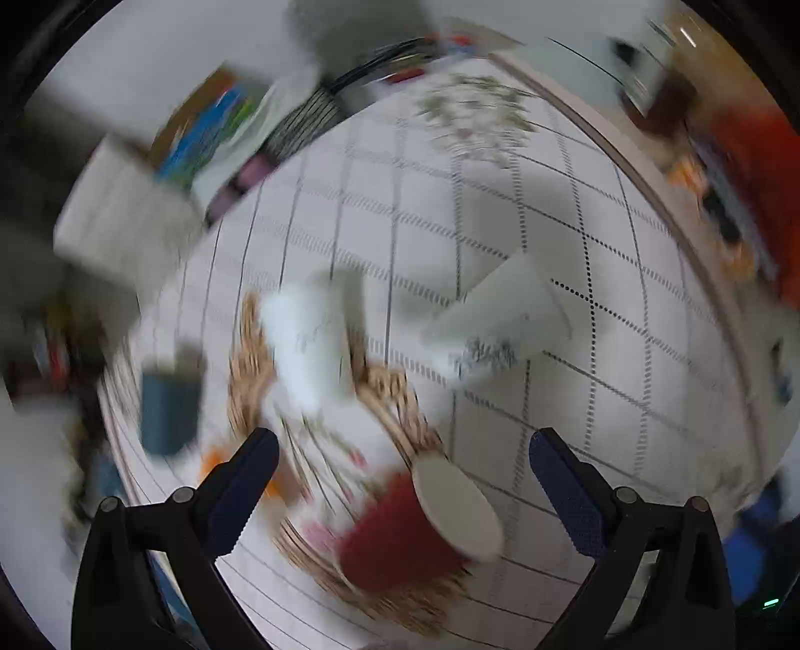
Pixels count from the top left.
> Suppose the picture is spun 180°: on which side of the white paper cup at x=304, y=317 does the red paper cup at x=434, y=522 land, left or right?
left
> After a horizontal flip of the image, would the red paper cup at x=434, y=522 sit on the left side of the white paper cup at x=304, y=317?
yes
